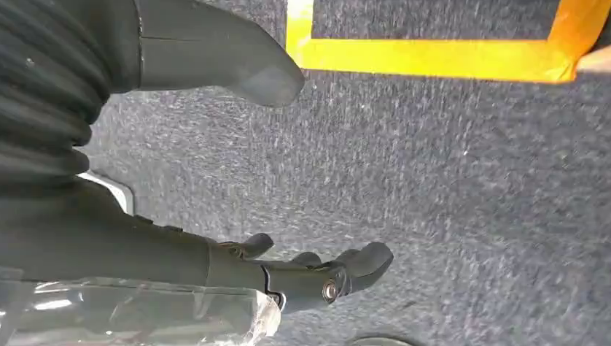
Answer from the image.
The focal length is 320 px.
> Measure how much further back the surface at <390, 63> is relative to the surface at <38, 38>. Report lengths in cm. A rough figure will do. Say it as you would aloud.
forty-two centimetres
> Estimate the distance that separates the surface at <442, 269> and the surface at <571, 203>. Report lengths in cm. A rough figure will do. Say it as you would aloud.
twenty-five centimetres
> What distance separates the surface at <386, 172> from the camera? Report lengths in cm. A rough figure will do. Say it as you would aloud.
sixty-four centimetres
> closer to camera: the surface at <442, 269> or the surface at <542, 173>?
the surface at <542, 173>
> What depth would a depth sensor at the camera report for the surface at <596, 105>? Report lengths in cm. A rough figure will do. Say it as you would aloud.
forty-six centimetres
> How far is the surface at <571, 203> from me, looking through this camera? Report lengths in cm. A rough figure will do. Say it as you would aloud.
fifty centimetres
